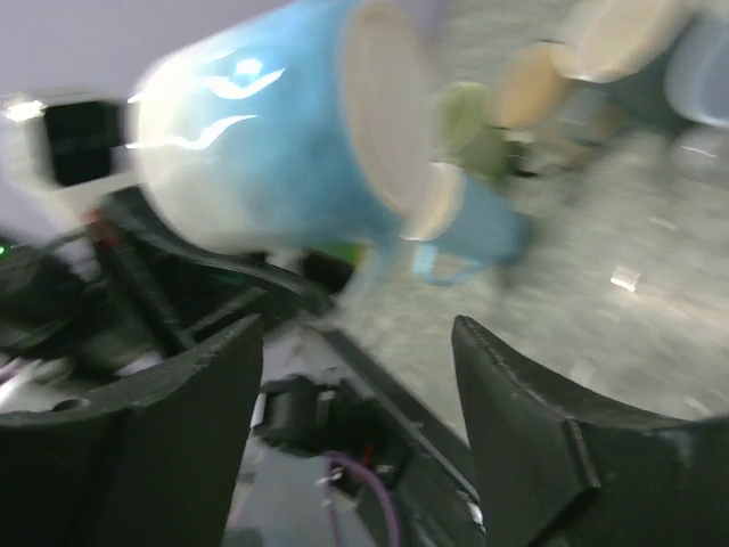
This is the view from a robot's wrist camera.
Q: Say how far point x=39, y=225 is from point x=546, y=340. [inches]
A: 26.8 in
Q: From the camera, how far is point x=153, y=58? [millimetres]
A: 633 mm
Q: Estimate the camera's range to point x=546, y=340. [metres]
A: 0.411 m
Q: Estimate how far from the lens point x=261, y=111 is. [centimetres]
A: 13.9 cm
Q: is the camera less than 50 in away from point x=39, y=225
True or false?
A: True
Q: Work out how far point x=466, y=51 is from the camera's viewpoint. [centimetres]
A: 68.8 cm
